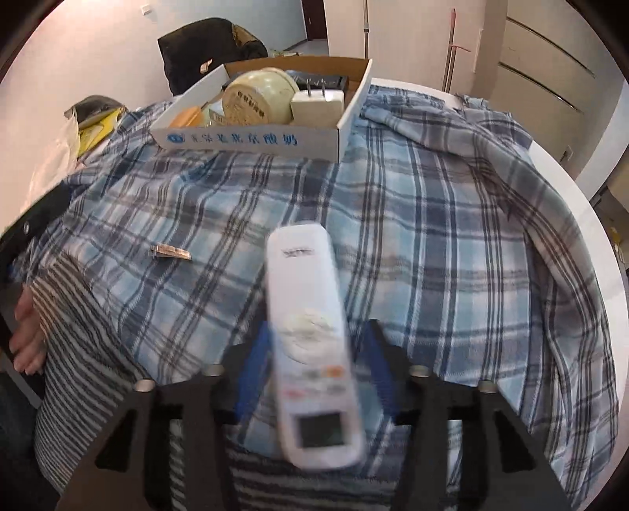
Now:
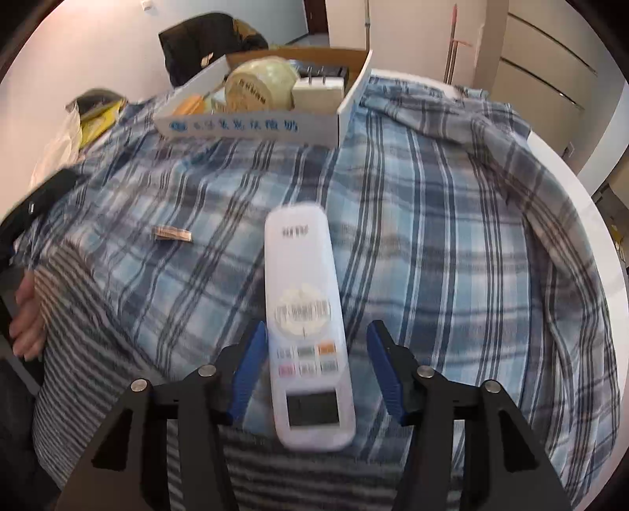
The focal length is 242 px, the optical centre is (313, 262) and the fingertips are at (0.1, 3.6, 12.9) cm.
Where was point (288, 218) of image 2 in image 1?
[289, 238]
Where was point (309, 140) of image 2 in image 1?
[309, 154]
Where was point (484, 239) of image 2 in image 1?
[485, 256]
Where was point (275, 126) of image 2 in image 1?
[274, 140]
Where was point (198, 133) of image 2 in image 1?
[196, 145]
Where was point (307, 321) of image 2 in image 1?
[311, 345]
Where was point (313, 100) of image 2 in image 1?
[312, 113]
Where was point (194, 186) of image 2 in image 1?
[192, 202]
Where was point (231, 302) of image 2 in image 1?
[231, 323]
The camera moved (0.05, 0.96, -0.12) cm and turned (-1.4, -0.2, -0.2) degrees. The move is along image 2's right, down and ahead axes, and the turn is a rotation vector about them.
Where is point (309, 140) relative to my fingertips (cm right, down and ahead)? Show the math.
Same point in image 1: (309, 154)
Lens distortion: small
Without the rotation = (309, 154) rotated by (1.4, 0.2, 0.2) degrees = (310, 147)
Shift in y = 147 - 140 = 7 px, too small to triangulate
Depth by eye: about 19.6 cm
Right of the camera: about -0.3 cm
Down from the camera: about -10.9 cm
From the fingertips = (right, down, depth) - fingertips = (-0.3, -10.9, 19.6) - (0.1, 3.6, 12.9) = (-0.4, -14.5, 6.7) cm
Would the fingertips close on that exact spot? no
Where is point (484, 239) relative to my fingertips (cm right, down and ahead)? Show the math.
Same point in image 1: (485, 256)
Lens distortion: too large to triangulate
Depth by eye: about 14.5 cm
Right of the camera: about 12.5 cm
Down from the camera: about -1.7 cm
From the fingertips = (right, down, depth) - fingertips = (12.5, -1.7, 14.5) - (0.1, 3.6, 12.9) = (12.4, -5.3, 1.6) cm
Would the fingertips close on that exact spot? no
